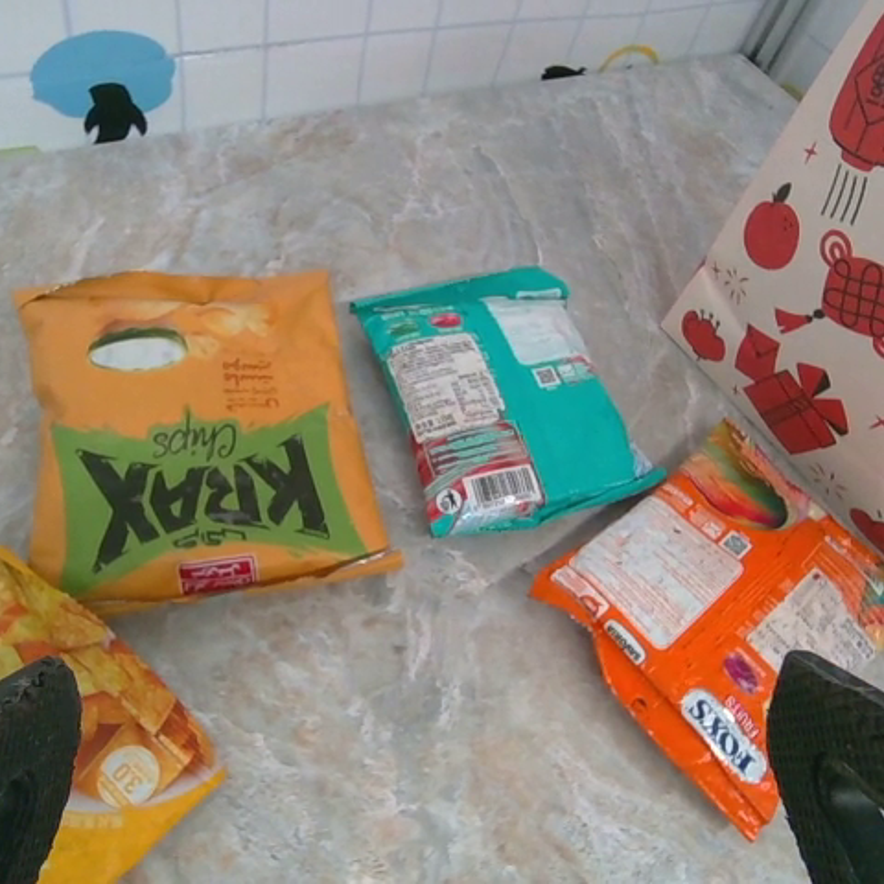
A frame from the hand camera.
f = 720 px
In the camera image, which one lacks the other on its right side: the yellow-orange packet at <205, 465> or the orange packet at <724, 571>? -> The orange packet.
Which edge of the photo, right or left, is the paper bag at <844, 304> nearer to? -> Right.
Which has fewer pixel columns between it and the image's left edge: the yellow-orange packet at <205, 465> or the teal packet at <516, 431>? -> The yellow-orange packet.
